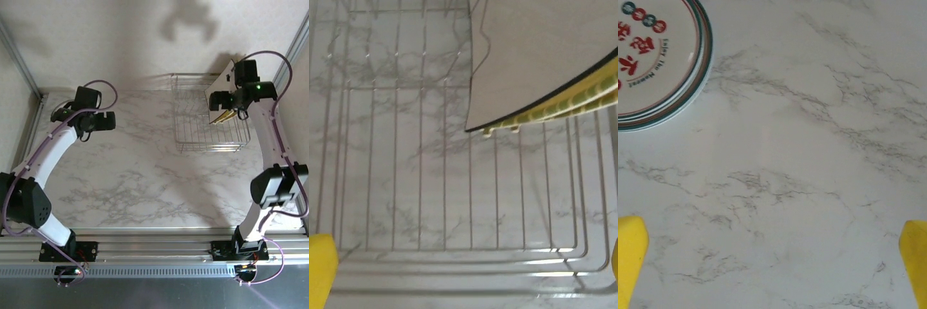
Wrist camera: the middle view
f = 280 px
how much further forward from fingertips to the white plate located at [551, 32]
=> I'd say 0.159m.
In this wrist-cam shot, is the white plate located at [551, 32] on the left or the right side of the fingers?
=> Looks like right.
